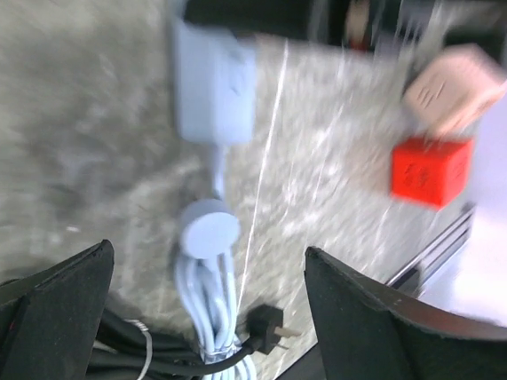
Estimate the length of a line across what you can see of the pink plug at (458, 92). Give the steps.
Physical size ≈ 6.9 cm
Edges: (432, 62), (479, 116)
Apparent size = √((479 - 432)² + (116 - 62)²) = 72 px
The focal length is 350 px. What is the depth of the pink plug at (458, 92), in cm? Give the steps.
Distance = focal length × physical size / apparent size = 350 × 6.9 / 72 = 33.5 cm
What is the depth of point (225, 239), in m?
0.219
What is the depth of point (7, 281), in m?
0.181
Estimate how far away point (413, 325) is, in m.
0.070
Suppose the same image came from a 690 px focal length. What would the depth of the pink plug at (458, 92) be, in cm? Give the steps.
Distance = focal length × physical size / apparent size = 690 × 6.9 / 72 = 66.1 cm
